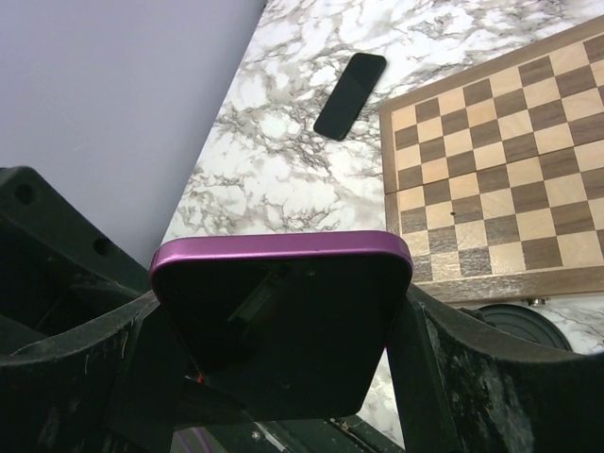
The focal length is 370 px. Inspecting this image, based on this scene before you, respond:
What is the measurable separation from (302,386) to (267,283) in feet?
0.223

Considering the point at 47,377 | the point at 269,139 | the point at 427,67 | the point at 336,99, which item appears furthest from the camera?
the point at 269,139

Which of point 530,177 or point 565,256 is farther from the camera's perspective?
point 530,177

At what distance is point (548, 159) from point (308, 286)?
382mm

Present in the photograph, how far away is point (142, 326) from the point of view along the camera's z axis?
0.317 feet

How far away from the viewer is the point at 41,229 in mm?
137

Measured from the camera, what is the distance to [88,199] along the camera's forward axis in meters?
0.712

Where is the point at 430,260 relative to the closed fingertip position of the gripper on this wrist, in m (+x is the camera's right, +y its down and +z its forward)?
(0.149, 0.016, 0.270)

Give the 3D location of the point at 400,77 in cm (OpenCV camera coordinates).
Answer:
(14.3, -22.5, 55.0)

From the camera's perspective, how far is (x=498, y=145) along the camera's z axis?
1.345 feet

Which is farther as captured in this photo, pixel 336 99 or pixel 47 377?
pixel 336 99

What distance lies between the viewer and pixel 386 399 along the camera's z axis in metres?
0.427

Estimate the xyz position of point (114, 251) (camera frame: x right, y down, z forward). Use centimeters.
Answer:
(-8.0, 1.0, 15.6)

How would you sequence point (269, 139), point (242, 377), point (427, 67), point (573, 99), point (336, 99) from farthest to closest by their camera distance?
point (269, 139), point (336, 99), point (427, 67), point (573, 99), point (242, 377)

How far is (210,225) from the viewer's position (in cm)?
71.7

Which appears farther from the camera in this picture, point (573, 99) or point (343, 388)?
point (573, 99)

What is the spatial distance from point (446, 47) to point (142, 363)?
0.566 m

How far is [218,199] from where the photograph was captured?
72.7 centimetres

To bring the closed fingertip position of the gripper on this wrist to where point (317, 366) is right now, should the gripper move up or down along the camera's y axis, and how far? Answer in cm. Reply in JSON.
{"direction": "down", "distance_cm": 3.1}

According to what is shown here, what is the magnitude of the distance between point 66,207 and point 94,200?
655 millimetres

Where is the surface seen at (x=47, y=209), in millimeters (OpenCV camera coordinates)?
(-100, -7, 142)

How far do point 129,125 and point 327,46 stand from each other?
41.4cm

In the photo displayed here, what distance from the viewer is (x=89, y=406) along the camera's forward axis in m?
0.073

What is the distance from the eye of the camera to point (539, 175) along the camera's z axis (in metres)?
0.377

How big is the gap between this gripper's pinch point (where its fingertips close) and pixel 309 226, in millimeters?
423

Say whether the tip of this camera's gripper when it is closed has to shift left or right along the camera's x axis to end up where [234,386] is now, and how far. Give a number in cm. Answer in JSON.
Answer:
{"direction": "left", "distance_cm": 2.1}

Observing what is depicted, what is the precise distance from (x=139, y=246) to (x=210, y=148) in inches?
10.49
